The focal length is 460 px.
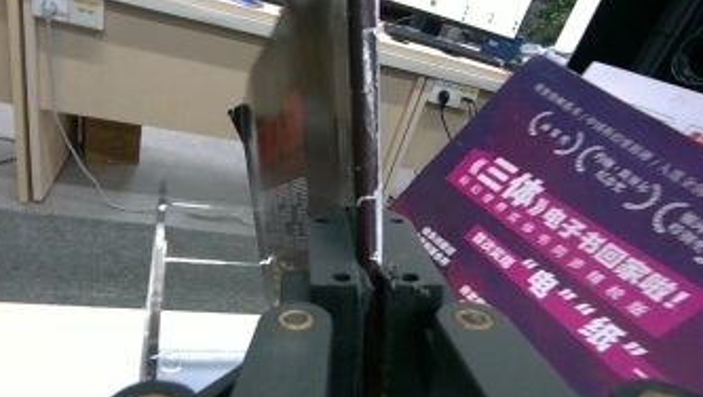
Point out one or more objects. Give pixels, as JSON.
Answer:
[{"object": "cover", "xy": [362, 119]}, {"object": "clear stand", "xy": [159, 277]}]

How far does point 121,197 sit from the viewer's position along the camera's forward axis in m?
1.593

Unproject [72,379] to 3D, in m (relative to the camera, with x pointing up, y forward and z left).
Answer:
(-0.115, 0.273, 0.177)

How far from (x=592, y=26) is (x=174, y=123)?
1.226 m

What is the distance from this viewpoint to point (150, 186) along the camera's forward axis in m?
1.705

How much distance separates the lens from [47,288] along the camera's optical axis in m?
1.143

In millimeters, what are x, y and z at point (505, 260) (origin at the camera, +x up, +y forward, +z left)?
(-30, 227, -74)

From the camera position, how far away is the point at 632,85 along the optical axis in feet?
0.853

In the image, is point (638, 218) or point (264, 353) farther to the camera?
point (638, 218)

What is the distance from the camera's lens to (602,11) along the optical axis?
1.260m

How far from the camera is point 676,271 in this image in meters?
0.177

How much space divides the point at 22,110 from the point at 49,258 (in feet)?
1.443

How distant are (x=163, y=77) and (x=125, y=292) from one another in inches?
24.97

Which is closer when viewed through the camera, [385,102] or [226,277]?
[226,277]

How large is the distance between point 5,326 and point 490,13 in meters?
1.879

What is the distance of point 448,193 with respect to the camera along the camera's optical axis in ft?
0.874

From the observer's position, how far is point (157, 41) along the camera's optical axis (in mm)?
1271

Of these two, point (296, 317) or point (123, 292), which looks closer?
point (296, 317)
